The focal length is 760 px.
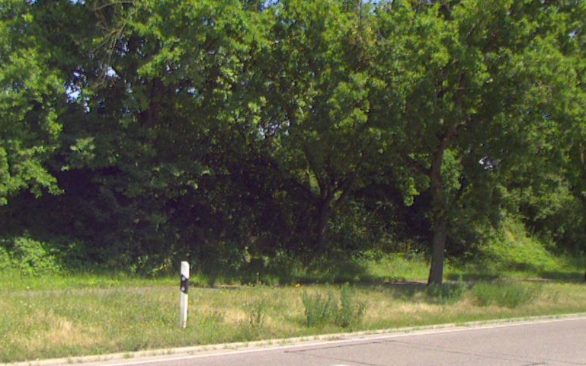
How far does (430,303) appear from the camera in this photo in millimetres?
17327

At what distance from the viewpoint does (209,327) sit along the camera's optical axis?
1194cm

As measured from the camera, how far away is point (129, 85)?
746 inches

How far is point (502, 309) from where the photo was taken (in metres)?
18.2

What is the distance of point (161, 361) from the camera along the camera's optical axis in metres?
9.71

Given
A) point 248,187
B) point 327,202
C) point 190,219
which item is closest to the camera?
point 190,219

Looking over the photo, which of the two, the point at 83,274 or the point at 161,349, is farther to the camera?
the point at 83,274

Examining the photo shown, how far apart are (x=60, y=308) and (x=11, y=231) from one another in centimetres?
1147

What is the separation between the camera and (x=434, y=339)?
1304 cm

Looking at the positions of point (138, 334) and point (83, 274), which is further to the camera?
point (83, 274)

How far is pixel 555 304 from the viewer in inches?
790

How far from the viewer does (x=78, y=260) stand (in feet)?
67.9

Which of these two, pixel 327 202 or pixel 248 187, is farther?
pixel 327 202

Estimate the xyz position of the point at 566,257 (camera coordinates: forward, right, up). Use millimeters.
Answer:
(46862, 15253, -4194)

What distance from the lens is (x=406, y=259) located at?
33.5 metres

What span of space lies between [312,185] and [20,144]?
61.5 feet

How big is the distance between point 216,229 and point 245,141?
11.6ft

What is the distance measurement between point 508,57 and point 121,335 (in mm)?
11603

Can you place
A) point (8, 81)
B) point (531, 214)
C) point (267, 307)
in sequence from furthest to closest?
1. point (531, 214)
2. point (8, 81)
3. point (267, 307)

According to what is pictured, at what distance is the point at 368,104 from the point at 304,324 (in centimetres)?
855

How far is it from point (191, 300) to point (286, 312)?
1.86 metres

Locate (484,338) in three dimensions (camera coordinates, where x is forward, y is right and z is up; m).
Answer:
(13.64, 3.19, -2.57)

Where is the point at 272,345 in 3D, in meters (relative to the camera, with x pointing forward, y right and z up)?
(11.88, -0.33, -2.44)
